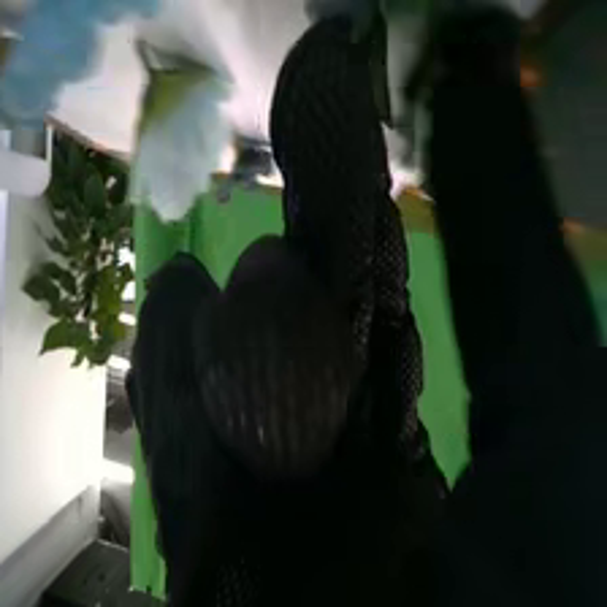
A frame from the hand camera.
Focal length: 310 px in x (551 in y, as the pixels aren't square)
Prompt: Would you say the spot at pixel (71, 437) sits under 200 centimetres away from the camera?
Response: no

